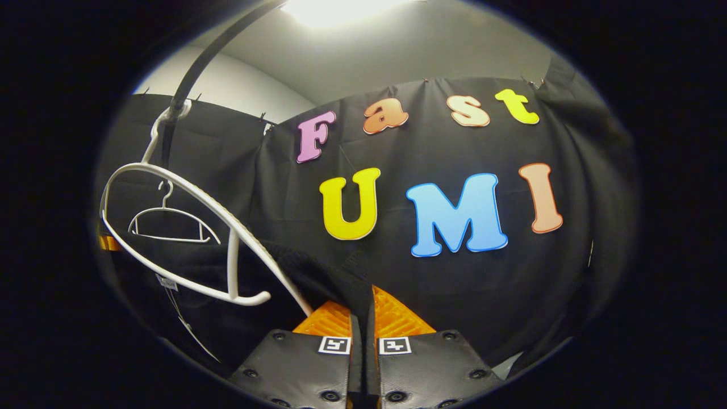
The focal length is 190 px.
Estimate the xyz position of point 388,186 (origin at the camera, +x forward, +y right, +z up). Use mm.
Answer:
(699, 91, 98)

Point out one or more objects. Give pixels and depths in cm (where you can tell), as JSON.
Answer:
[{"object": "clothes", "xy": [318, 272], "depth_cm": 11.8}, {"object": "bare hanger", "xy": [170, 221]}]

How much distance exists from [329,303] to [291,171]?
3.063 feet

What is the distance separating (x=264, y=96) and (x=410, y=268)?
2.597m

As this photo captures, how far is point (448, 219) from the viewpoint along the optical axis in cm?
58.8

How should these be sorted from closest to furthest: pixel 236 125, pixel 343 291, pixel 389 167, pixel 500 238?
pixel 343 291 → pixel 500 238 → pixel 389 167 → pixel 236 125

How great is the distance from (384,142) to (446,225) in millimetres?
464

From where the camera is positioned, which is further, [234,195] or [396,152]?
[234,195]

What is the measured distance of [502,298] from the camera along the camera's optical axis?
1.477 ft

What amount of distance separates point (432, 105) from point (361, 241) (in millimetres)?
759

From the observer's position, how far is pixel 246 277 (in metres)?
0.134

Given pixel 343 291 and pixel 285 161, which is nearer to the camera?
pixel 343 291

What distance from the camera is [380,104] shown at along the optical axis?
79.1 centimetres

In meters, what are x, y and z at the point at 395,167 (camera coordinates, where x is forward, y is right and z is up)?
(0.700, 0.120, 0.187)

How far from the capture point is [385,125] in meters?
0.753

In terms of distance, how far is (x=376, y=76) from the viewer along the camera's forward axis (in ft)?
5.758

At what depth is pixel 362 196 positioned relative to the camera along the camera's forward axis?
73.1 cm

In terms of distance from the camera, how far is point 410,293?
59.6 cm
